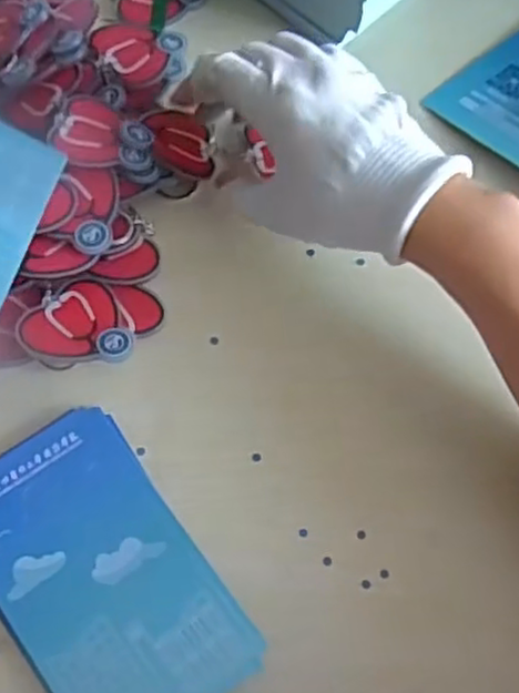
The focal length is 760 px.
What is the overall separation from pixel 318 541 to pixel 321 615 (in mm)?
33

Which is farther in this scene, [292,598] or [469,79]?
[469,79]

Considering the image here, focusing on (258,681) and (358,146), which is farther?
(358,146)

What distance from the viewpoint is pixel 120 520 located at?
0.331 metres

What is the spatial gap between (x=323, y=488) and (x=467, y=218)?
0.134 m

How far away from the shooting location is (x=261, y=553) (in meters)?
0.338

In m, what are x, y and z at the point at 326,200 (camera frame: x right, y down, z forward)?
(0.029, -0.066, 0.356)

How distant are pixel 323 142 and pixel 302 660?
22.6 centimetres

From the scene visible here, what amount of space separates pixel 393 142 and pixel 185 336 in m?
0.131

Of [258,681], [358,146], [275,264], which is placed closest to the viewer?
[258,681]

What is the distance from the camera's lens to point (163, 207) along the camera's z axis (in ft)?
1.345

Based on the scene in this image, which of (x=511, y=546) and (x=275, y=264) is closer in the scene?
(x=511, y=546)

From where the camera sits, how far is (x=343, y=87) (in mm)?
363

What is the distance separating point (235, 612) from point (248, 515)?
4.6cm

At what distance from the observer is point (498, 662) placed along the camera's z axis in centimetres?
32.8

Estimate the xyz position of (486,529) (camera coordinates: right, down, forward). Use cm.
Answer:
(10.0, 8.2, 34.2)

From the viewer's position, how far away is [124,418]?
0.356 metres

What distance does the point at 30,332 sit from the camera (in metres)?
0.361

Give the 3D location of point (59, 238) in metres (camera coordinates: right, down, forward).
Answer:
(-0.100, -0.053, 0.374)

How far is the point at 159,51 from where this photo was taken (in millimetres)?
450

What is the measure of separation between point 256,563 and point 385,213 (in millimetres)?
165

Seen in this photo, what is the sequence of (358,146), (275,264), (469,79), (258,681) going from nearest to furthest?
(258,681), (358,146), (275,264), (469,79)

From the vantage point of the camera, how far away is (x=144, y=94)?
432 millimetres
